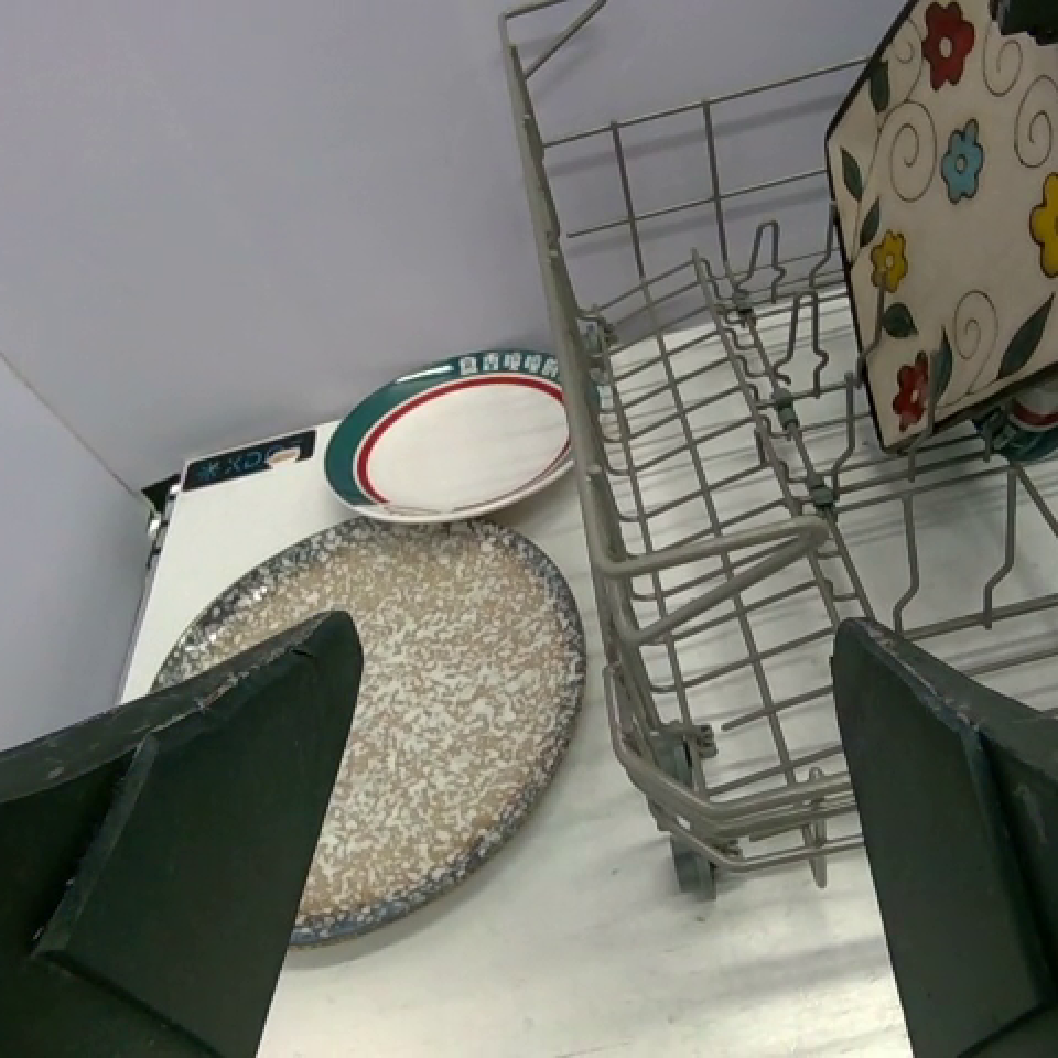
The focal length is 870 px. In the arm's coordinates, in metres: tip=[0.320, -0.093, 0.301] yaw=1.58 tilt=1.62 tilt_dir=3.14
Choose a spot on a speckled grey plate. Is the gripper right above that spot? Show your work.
Speckled grey plate: pixel (466, 616)
Spot straight below the gripper: (737, 1031)
Error right in the image ≈ -0.145 m
Error up in the image ≈ 0.229 m
Image right, in the arm's axes = (cos(yaw), sin(yaw)) = (cos(1.58), sin(1.58)) = (-0.009, 1.000)
Image up, in the arm's axes = (-sin(yaw), cos(yaw)) = (-1.000, -0.009)
Move = error right × image right + error up × image up = -0.145 × (-0.009, 1.000) + 0.229 × (-1.000, -0.009) = (-0.228, -0.147) m
New position = tip + move = (0.320, -0.093) + (-0.228, -0.147) = (0.092, -0.240) m
Length of the move = √((-0.228)² + (-0.147)²) = 0.271 m
Lined up (within 0.02 m)? 0.271 ≥ 0.02, so no
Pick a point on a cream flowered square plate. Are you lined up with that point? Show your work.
Cream flowered square plate: pixel (979, 210)
Spot straight below the gripper: (737, 1031)
Error right in the image ≈ 0.155 m
Error up in the image ≈ 0.298 m
Image right, in the arm's axes = (cos(yaw), sin(yaw)) = (cos(1.58), sin(1.58)) = (-0.009, 1.000)
Image up, in the arm's axes = (-sin(yaw), cos(yaw)) = (-1.000, -0.009)
Move = error right × image right + error up × image up = 0.155 × (-0.009, 1.000) + 0.298 × (-1.000, -0.009) = (-0.299, 0.152) m
New position = tip + move = (0.320, -0.093) + (-0.299, 0.152) = (0.021, 0.059) m
Length of the move = √((-0.299)² + 0.152²) = 0.335 m
Lined up (within 0.02 m)? 0.335 ≥ 0.02, so no
